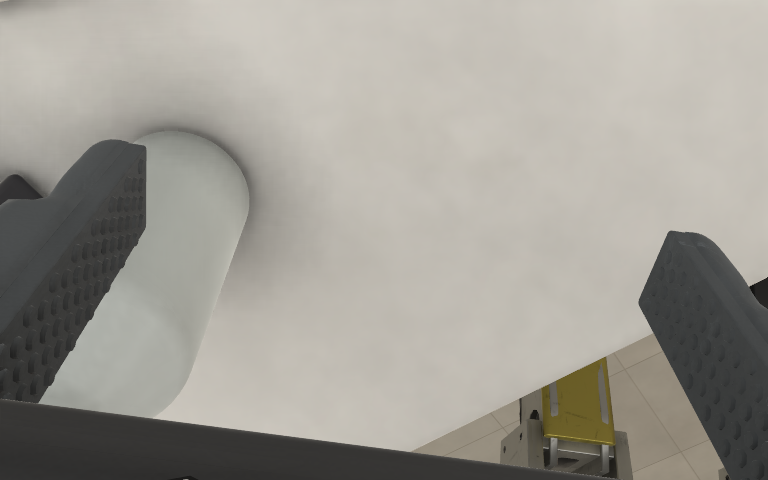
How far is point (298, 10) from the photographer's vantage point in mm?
274

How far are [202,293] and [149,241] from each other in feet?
0.08

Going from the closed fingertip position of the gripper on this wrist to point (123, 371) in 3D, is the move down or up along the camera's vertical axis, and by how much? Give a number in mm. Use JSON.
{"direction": "down", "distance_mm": 39}

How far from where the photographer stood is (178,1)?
272 mm

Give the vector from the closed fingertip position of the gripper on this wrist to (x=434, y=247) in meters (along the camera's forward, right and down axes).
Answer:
(0.175, 0.019, 0.006)

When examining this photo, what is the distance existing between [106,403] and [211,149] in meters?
0.13

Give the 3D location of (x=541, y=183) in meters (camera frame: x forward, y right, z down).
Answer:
(0.311, 0.070, -0.025)

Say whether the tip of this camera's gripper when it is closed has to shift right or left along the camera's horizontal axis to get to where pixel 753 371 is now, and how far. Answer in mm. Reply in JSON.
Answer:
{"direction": "right", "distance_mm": 56}

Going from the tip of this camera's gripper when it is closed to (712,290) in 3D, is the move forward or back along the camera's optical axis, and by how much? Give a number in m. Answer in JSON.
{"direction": "back", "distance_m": 0.021}

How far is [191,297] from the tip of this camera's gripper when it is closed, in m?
0.10

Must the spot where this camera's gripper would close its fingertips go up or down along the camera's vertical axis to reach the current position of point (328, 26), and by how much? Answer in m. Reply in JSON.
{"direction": "up", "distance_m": 0.081}

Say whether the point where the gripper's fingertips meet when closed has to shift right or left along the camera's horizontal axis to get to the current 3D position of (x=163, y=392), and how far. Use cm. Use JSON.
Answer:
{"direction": "left", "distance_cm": 7.1}

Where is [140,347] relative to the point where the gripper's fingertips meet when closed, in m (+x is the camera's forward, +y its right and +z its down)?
(0.047, -0.074, 0.033)

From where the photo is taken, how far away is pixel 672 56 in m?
0.28

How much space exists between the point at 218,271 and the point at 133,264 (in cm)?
4.5

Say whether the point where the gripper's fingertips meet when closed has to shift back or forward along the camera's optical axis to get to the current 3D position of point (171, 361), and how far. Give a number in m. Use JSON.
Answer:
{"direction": "forward", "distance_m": 0.056}

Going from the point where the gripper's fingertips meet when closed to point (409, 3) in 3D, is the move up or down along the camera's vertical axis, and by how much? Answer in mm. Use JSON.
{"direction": "up", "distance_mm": 89}

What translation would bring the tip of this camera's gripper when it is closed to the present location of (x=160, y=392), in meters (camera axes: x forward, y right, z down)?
(0.056, -0.071, 0.048)

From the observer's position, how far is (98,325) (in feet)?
0.64

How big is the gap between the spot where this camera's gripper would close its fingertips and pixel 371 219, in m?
0.17
